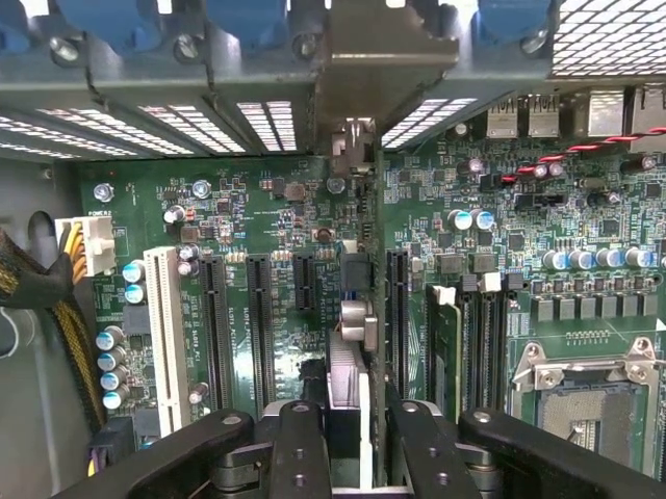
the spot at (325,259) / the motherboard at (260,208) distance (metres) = 0.037
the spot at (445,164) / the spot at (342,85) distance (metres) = 0.119
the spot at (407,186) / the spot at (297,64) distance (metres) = 0.120
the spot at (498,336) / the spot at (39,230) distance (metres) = 0.204
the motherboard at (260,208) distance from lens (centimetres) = 18.2
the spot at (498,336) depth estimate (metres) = 0.193
